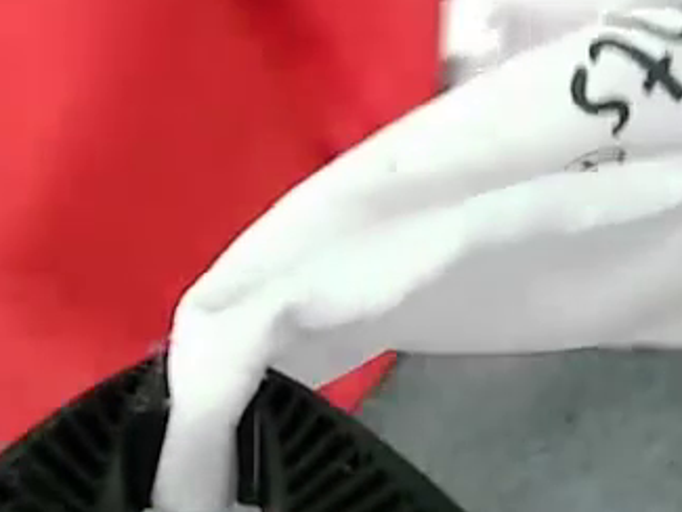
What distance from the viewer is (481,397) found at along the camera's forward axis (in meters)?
0.251

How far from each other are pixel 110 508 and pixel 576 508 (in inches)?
7.08

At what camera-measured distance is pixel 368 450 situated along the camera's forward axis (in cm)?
11.2

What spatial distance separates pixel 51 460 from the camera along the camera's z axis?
4.18 inches

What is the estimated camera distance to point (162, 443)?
0.398ft

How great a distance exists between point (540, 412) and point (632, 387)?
23 millimetres

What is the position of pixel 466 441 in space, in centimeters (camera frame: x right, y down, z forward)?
(3.2, 4.8, 25.3)

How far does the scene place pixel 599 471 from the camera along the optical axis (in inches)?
10.06

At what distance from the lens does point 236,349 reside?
0.130m

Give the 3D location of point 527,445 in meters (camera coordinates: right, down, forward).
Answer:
(0.047, 0.049, 0.254)

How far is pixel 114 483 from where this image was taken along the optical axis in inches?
4.18

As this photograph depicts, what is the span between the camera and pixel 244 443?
4.95 inches

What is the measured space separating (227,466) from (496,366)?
0.134 metres

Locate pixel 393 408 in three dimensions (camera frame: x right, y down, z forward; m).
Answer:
(0.013, 0.039, 0.252)

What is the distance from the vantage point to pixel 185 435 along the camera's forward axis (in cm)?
12.2
